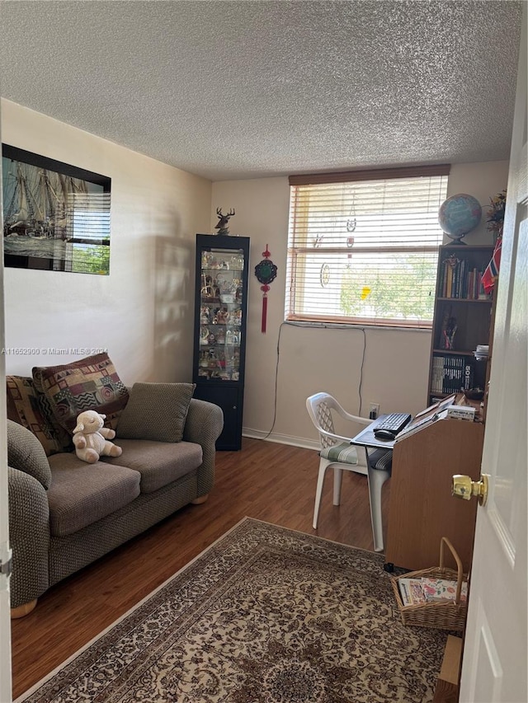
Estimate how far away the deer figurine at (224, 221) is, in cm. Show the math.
Endpoints: (219, 207), (219, 234)
Physical span ≈ 24.4 cm
Span in the image = 234 - 207 = 27 px
Focal length ≈ 510 px
Depth = focal length × physical span / span in the image = 510 × 24.4 / 27 = 460.9 cm
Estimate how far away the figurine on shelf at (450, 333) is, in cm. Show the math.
Endpoints: (452, 316), (446, 350)
Physical span ≈ 26.5 cm
Span in the image = √((452 - 446)² + (350 - 316)²) = 35 px
Depth = focal length × physical span / span in the image = 510 × 26.5 / 35 = 386.1 cm
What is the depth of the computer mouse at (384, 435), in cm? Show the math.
Endpoints: (374, 434), (395, 436)
Physical span ≈ 12.4 cm
Span in the image = √((395 - 374)² + (436 - 434)²) = 21 px
Depth = focal length × physical span / span in the image = 510 × 12.4 / 21 = 301.1 cm
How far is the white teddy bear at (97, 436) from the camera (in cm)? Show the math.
Endpoints: (91, 410), (91, 463)
Physical span ≈ 30.9 cm
Span in the image = 463 - 410 = 53 px
Depth = focal length × physical span / span in the image = 510 × 30.9 / 53 = 297.3 cm
